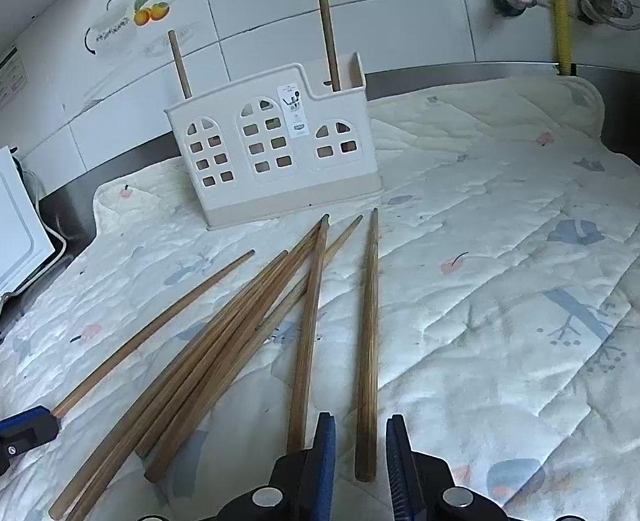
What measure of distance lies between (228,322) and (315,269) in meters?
0.066

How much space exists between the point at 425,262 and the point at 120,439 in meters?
0.210

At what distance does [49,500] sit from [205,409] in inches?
4.50

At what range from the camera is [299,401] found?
0.161 meters

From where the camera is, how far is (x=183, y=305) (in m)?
0.274

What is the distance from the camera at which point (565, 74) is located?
15.29 inches

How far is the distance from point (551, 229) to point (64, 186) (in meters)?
0.785

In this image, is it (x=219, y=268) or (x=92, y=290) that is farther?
(x=92, y=290)

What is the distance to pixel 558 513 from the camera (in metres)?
0.084

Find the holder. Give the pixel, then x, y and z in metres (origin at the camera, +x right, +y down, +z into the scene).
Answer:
(274,147), at (-0.044, -0.108, 0.352)

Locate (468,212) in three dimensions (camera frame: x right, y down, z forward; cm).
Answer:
(11.7, -4.1, 28.7)

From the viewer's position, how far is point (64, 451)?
0.560 ft

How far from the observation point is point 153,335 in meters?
0.251

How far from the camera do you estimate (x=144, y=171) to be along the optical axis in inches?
21.93

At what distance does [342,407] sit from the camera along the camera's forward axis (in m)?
0.155

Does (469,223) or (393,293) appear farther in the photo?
(469,223)

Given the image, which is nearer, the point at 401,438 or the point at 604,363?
the point at 401,438

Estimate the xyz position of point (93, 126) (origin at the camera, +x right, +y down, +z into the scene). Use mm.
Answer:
(-402, -255, 566)
